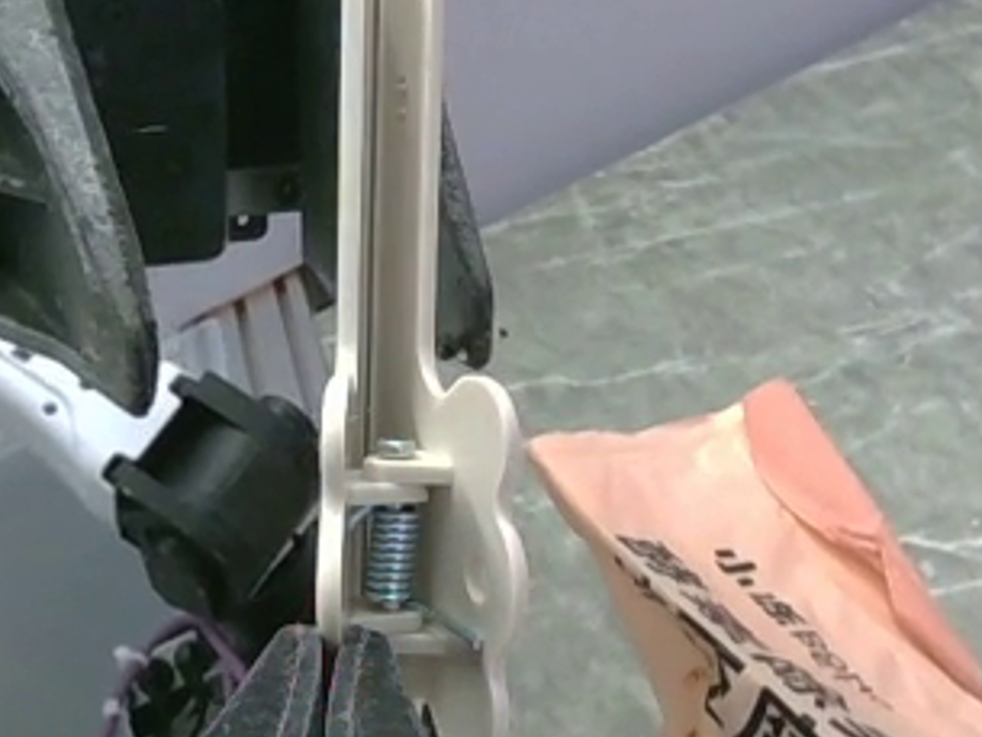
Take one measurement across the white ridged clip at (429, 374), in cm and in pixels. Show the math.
Real span ≈ 8.1 cm
Endpoints: (418, 695), (441, 32)
Apparent span = √((441 − 418)² + (695 − 32)²) = 663 px
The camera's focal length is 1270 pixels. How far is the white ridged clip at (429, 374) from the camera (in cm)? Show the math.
Distance from the camera = focal length × real span / apparent span = 1270 × 8.1 / 663 = 15.5 cm
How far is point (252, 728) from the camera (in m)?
0.110
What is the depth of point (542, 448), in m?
0.383
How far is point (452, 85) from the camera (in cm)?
76.7
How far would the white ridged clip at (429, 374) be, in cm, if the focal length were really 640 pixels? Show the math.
Distance from the camera = focal length × real span / apparent span = 640 × 8.1 / 663 = 7.8 cm
